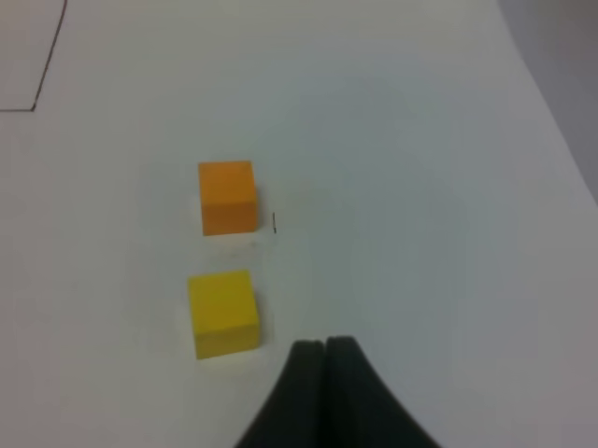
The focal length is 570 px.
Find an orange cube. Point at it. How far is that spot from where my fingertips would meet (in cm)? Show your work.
Where the fingertips would meet: at (312, 366), depth ~ 12.0 cm
Orange cube: at (227, 196), depth ~ 41.6 cm
Forward = object depth - fingertip depth = 41.6 - 12.0 = 29.6 cm
Right of the fingertips ~ -5.6 cm
Down from the fingertips ~ -5.1 cm
Straight-line distance = sqrt(forward**2 + right**2 + down**2) = sqrt(29.6**2 + (-5.6)**2 + (-5.1)**2) = 30.6 cm
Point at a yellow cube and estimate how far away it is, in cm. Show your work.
Position in the image: (222, 313)
Edge pixels: (219, 273), (229, 354)
Size in the image = sqrt((229 - 219)**2 + (354 - 273)**2) = 82 px
Actual size ~ 5.5 cm
Distance = focal length * actual size / size in the image = 570 * 5.5 / 82 = 38.2 cm
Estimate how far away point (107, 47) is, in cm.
57.6
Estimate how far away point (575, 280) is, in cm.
46.1
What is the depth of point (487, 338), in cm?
41.7
